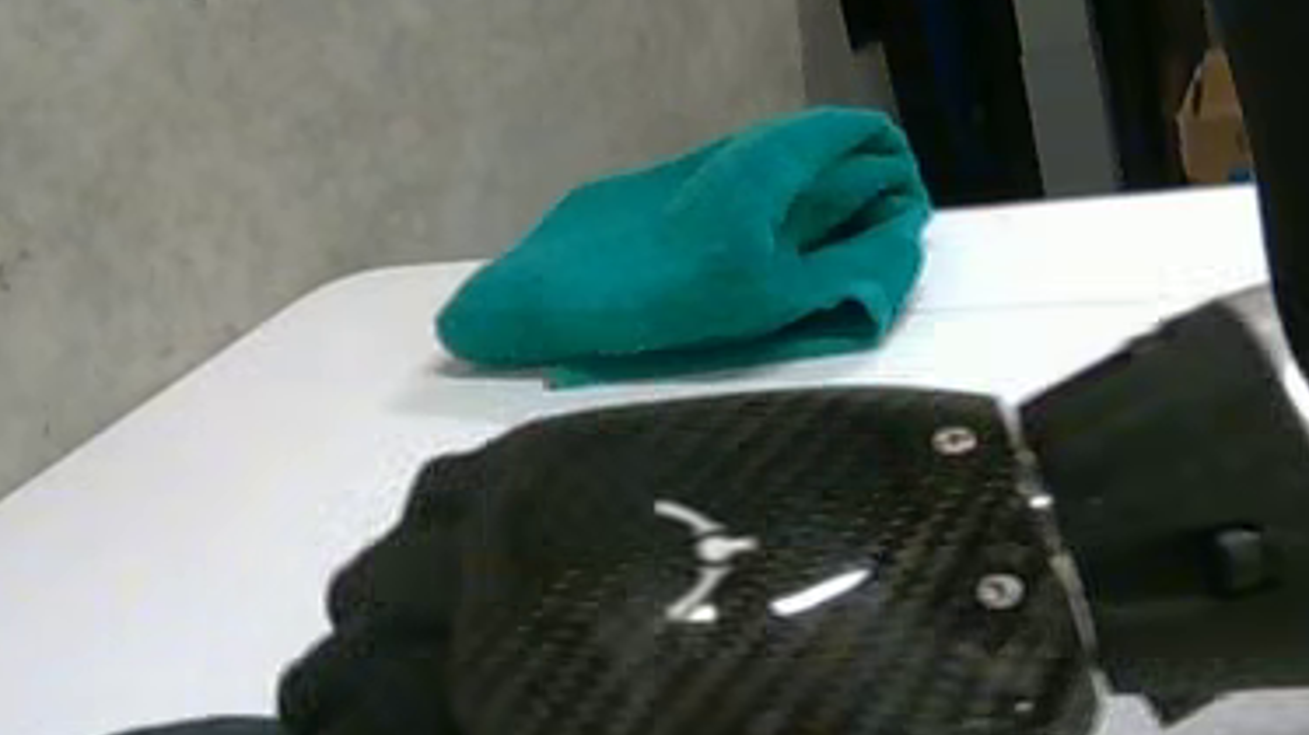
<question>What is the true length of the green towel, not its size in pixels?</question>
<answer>0.222 m</answer>
